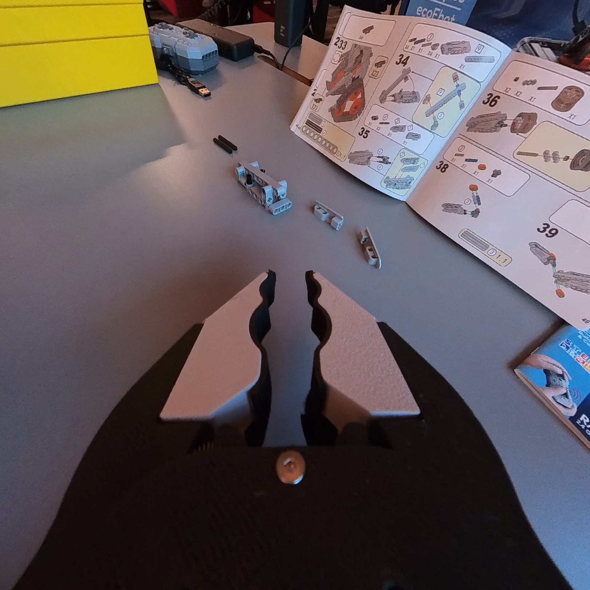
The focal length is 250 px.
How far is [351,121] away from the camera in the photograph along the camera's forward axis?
262 millimetres

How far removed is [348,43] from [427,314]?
29.6 centimetres

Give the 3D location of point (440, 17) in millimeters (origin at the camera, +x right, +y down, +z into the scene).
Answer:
(123, -234, 209)

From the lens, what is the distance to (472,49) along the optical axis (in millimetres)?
188

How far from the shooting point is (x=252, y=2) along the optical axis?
7.442ft

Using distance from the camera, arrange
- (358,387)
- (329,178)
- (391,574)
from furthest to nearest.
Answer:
(329,178), (358,387), (391,574)

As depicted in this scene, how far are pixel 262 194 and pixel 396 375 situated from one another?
0.205 m

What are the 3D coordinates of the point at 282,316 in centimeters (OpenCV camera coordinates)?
(-0.9, 1.6, 18.2)

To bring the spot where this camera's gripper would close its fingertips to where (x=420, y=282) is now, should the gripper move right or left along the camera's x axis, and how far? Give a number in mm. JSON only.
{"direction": "right", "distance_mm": 109}

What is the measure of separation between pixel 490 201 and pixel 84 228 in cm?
34.3

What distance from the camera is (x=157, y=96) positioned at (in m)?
0.333

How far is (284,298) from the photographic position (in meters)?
0.190

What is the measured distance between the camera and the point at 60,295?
17.3 cm

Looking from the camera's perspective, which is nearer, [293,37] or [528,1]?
[528,1]

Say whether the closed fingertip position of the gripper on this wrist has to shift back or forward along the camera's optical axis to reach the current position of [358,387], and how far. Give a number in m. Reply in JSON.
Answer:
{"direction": "back", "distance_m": 0.083}

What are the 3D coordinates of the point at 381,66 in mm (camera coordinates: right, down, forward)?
(82, -215, 234)

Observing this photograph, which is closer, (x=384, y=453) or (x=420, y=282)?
(x=384, y=453)

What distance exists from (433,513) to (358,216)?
0.238 m

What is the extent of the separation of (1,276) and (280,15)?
0.606 meters

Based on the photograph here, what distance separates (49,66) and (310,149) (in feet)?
0.997

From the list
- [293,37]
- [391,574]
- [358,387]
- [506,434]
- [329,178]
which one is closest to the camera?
[391,574]

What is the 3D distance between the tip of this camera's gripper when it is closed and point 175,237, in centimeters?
12.1

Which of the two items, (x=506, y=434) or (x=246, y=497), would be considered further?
(x=506, y=434)

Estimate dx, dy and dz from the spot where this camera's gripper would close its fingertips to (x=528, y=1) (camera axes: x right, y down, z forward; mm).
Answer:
(163, -190, 18)

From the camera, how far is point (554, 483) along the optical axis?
143mm

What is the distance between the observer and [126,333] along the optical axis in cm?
16.4

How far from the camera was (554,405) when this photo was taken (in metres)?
0.163
